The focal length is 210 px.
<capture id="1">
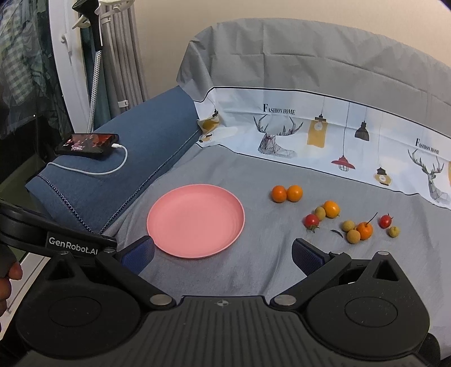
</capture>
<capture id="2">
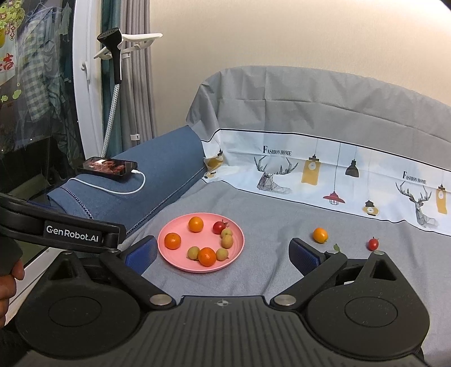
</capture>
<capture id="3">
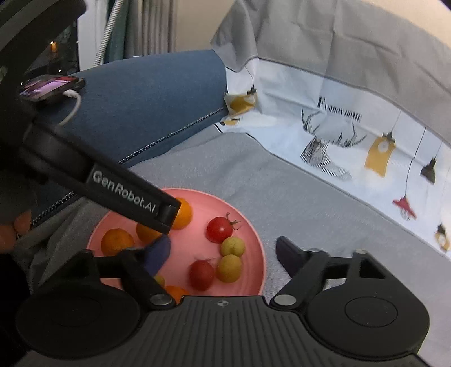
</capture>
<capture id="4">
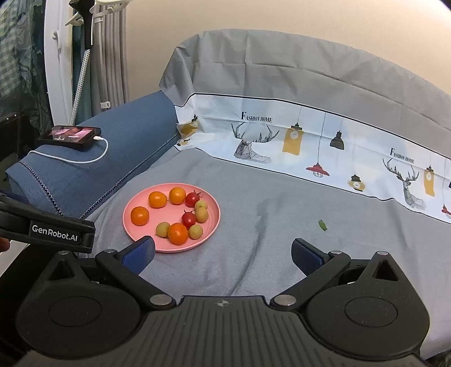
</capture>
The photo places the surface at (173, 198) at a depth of 46.2 cm.
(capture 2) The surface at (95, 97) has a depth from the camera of 96.0 cm.
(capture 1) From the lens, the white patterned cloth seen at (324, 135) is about 65.5 cm away.
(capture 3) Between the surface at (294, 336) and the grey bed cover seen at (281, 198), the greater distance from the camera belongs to the grey bed cover seen at (281, 198).
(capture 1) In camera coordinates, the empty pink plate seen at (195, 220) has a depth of 44.1 cm.
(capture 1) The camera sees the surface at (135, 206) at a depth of 44.4 cm.
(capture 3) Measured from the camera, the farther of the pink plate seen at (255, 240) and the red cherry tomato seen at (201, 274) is the pink plate.
